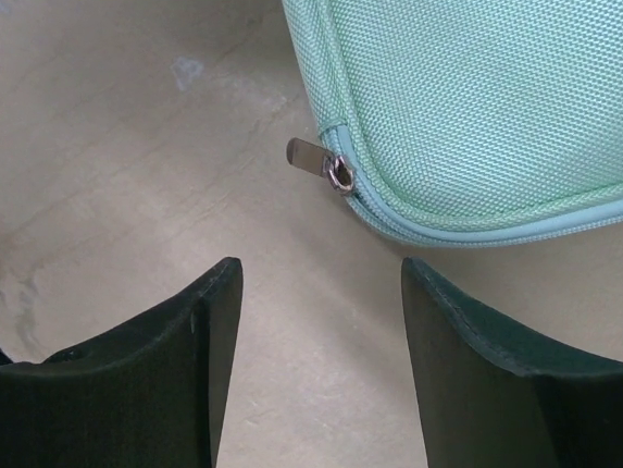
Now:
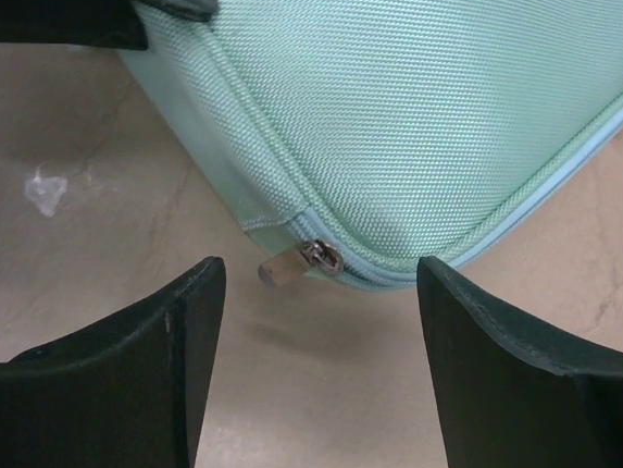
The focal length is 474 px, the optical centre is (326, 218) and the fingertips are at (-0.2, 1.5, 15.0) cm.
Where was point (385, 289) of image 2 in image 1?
[389, 231]
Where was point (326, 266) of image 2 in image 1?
[337, 183]
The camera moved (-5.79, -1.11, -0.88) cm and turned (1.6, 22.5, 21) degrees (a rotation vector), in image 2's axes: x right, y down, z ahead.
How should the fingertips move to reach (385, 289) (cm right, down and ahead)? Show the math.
Match in image 1: (389, 231)
Lens distortion: small
With the camera's turn undone = (389, 231) rotated by (-1.6, -22.5, -21) degrees = (207, 255)
Disparity in x = 207 - 385 = -178 px
Pixels from centre = 207 - 326 = -119 px
Depth = (focal length * move right - pixels from centre * move ahead) / disparity = (474 * (-5.79) - (-119) * (-0.88)) / (-178) = (-2744.46 - 104.72) / (-178) = -2849.18 / (-178) = 16.0 cm
Right of the camera = (x - centre x) * depth / focal length = (385 - 326) * 16.0 / 474 = 2.0 cm
Down from the camera = (y - centre y) * depth / focal length = (289 - 218) * 16.0 / 474 = 2.4 cm
From the fingertips = (right, down, depth) - fingertips = (2.0, 2.4, 16.0) - (-0.2, 1.5, 15.0) = (2.2, 0.9, 1.0) cm
Between the fingers? maybe
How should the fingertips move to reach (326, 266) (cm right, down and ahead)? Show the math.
Match in image 1: (337, 183)
Lens distortion: small
With the camera's turn undone = (337, 183) rotated by (-1.6, -22.5, -21) degrees = (135, 228)
Disparity in x = 135 - 326 = -191 px
Pixels from centre = 135 - 326 = -191 px
Depth = (focal length * move right - pixels from centre * move ahead) / disparity = (474 * (-5.79) - (-191) * (-0.88)) / (-191) = (-2744.46 - 168.08) / (-191) = -2912.54 / (-191) = 15.2 cm
Right of the camera = (x - centre x) * depth / focal length = (326 - 326) * 15.2 / 474 = 0.0 cm
Down from the camera = (y - centre y) * depth / focal length = (266 - 218) * 15.2 / 474 = 1.5 cm
From the fingertips = (right, down, depth) - fingertips = (0.0, 1.5, 15.2) - (-0.2, 1.5, 15.0) = (0.2, 0.0, 0.2) cm
Between the fingers? yes
